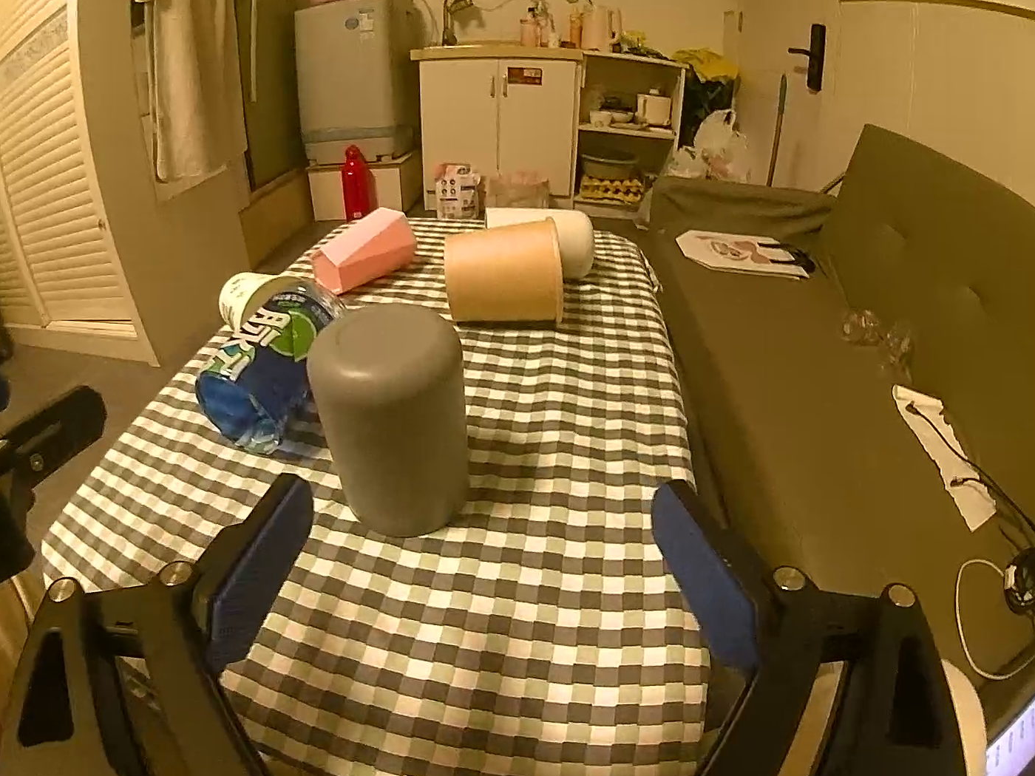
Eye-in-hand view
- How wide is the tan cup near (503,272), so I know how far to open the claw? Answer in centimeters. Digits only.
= 8.8
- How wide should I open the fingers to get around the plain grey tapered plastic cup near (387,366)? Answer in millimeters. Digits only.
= 63
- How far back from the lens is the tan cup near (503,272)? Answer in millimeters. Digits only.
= 337
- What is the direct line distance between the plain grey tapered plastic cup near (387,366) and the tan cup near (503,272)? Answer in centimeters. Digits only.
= 18.3
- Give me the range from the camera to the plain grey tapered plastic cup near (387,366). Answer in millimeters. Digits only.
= 174
